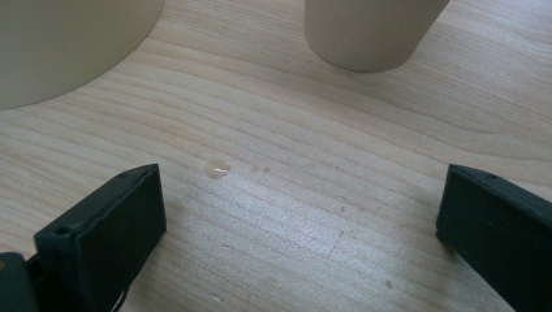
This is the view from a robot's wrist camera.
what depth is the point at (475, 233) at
7.3 cm
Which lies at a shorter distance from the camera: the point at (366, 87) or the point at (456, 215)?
The point at (456, 215)
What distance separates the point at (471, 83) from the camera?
12.6 cm
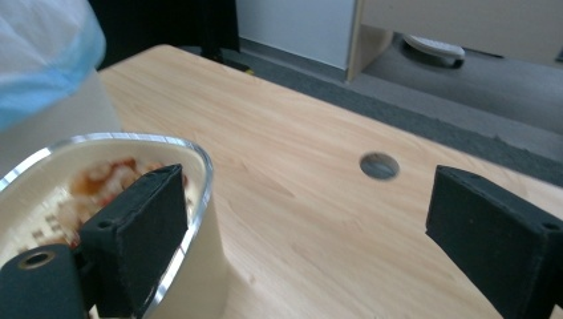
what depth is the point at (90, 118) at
32.8 cm
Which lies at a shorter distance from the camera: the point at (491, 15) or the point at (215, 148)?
The point at (215, 148)
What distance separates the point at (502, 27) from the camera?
109.0 cm
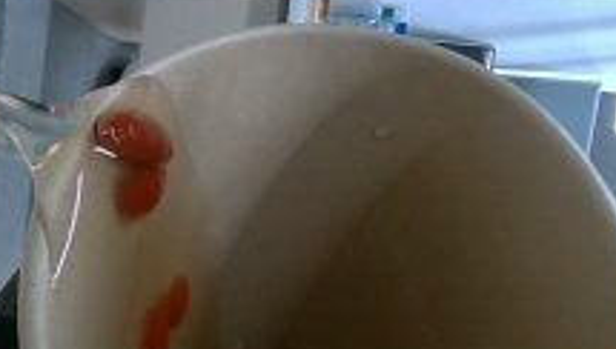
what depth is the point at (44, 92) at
165.7 cm
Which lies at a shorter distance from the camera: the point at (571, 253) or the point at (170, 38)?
The point at (571, 253)
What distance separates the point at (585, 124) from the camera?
214.0 cm
